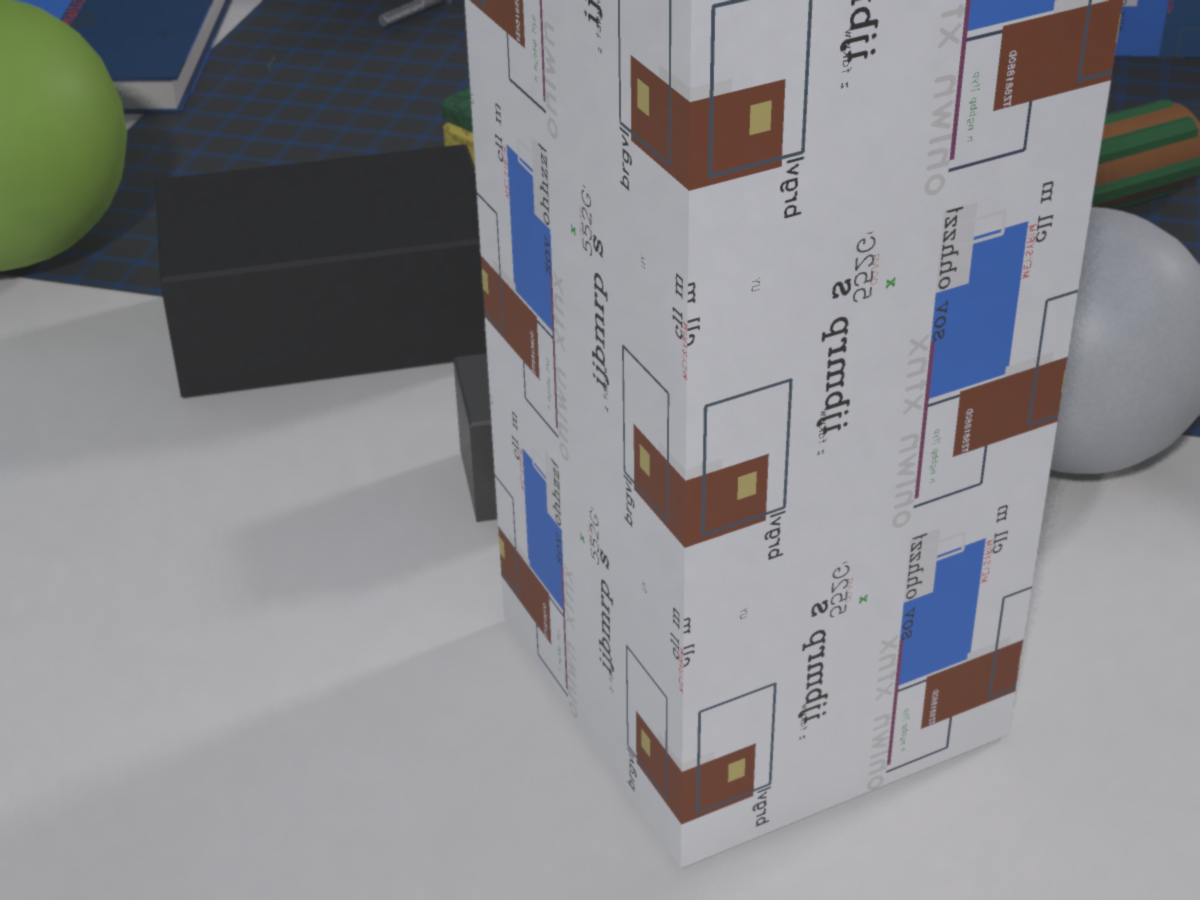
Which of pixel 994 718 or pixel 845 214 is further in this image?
pixel 994 718

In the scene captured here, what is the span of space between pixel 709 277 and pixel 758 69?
3.0 centimetres

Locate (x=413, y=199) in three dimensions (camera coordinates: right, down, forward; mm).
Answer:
(-45, -60, 447)

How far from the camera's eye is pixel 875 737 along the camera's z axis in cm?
32.6

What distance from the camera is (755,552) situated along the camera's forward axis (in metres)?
0.29

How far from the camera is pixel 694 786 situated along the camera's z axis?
310 mm

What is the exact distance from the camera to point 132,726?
1.153 ft

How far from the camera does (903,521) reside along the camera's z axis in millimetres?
298

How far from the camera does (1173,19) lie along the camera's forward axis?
0.57 m

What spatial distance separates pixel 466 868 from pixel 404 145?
27.4cm

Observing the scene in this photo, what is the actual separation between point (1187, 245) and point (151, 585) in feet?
0.91

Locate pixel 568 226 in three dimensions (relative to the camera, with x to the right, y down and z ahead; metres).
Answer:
(-0.005, -0.034, 0.284)

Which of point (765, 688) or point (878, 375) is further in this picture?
point (765, 688)

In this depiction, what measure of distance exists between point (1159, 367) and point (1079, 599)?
0.161 ft

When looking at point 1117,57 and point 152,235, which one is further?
point 1117,57

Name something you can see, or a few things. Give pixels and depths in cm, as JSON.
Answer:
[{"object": "block", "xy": [321, 269], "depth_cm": 42.6}]

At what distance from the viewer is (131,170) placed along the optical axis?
532 mm

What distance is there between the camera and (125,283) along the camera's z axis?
48.2cm
